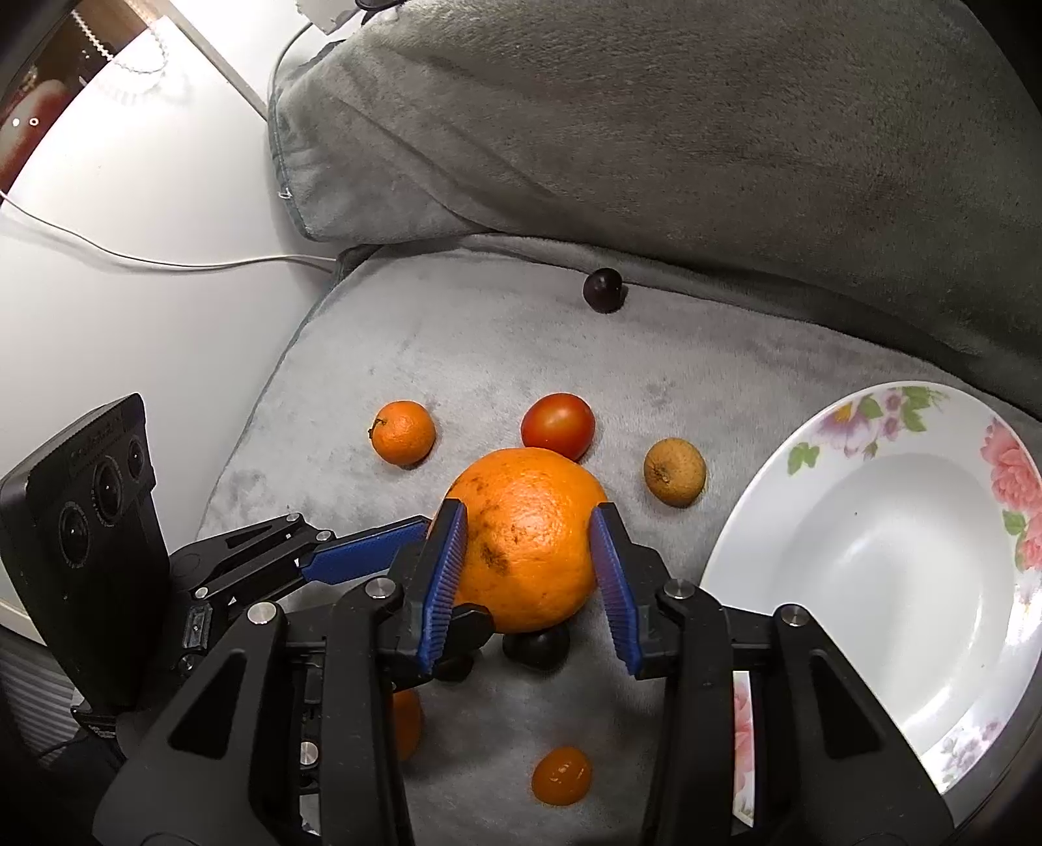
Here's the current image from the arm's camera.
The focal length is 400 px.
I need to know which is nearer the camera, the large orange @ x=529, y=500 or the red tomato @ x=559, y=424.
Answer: the large orange
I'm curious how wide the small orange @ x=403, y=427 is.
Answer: 3.5 cm
